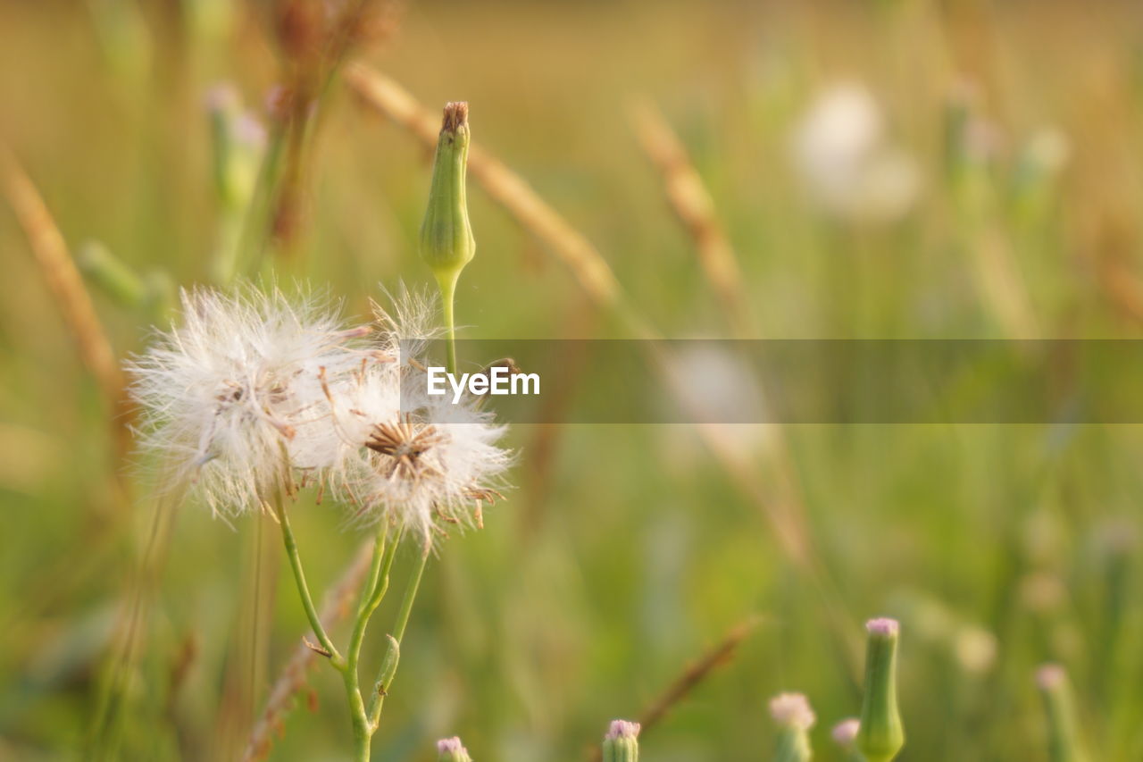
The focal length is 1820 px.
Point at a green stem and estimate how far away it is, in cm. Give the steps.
Pixel: (399, 635)
Edge pixels: (371, 729), (427, 544)
Size in the image = sqrt((427 - 371)**2 + (729 - 544)**2) = 193 px
True size ~ 1.3 cm
Distance = focal length * true size / size in the image = 1820 * 1.3 / 193 = 12.3 cm
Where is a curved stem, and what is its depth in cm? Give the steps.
Pixel: (358, 639)
Edge pixels: (355, 757), (383, 522)
Size in the image = sqrt((383 - 355)**2 + (757 - 522)**2) = 237 px
True size ~ 1.5 cm
Distance = focal length * true size / size in the image = 1820 * 1.5 / 237 = 11.5 cm
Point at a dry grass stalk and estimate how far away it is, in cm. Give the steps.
Pixel: (615, 301)
Edge pixels: (359, 63), (857, 653)
Size in the image = sqrt((857 - 359)**2 + (653 - 63)**2) = 772 px
True size ~ 8.0 cm
Distance = focal length * true size / size in the image = 1820 * 8.0 / 772 = 18.9 cm
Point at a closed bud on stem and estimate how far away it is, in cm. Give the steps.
Pixel: (448, 202)
Edge pixels: (446, 296), (455, 103)
Size in the image = sqrt((455 - 446)**2 + (296 - 103)**2) = 193 px
True size ~ 1.3 cm
Distance = focal length * true size / size in the image = 1820 * 1.3 / 193 = 12.3 cm
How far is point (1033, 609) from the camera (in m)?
0.212
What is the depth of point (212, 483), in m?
0.122
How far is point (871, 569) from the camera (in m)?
0.253
